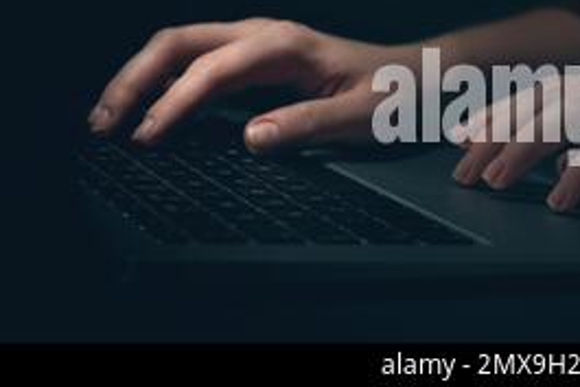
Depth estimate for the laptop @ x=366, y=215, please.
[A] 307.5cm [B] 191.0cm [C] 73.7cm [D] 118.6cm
C
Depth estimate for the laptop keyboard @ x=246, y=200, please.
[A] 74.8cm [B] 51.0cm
A
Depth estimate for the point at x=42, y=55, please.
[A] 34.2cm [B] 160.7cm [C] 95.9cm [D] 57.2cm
D
